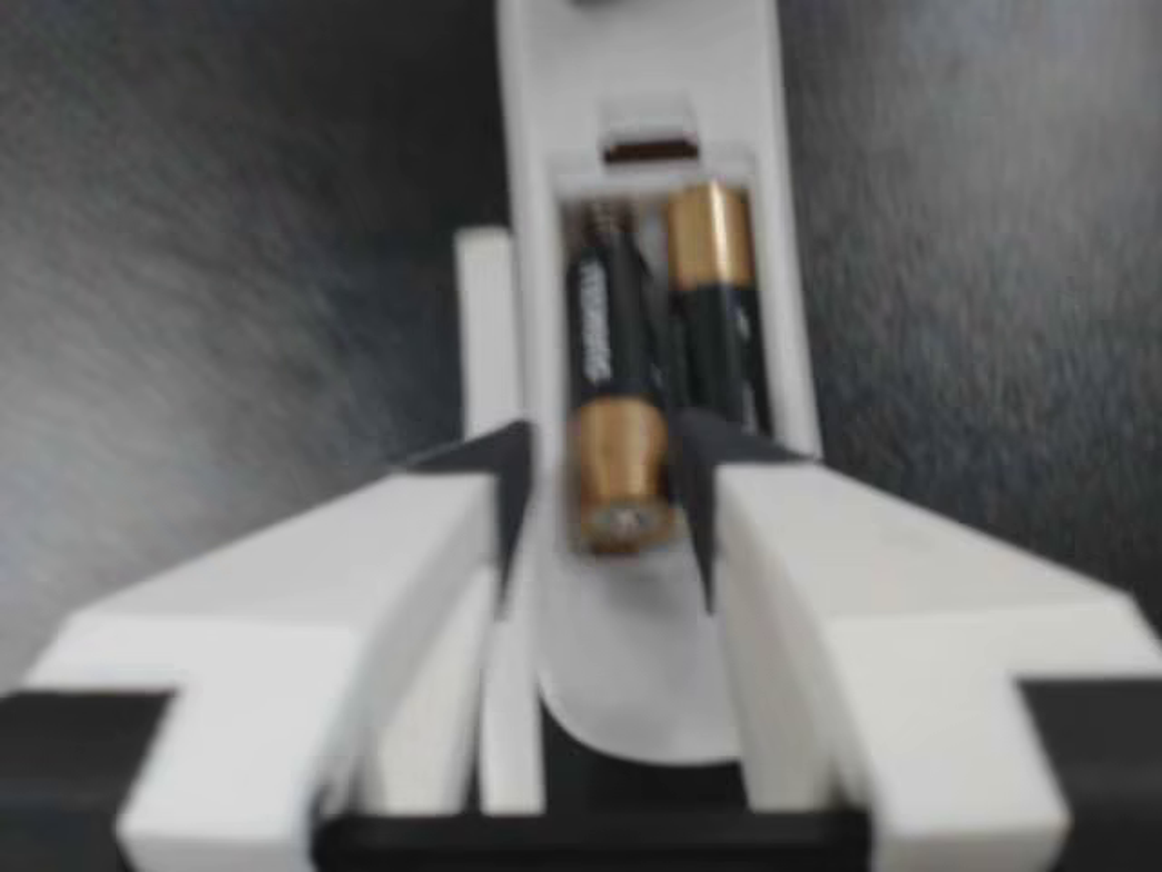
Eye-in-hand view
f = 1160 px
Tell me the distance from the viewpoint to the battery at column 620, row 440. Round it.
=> 16 cm
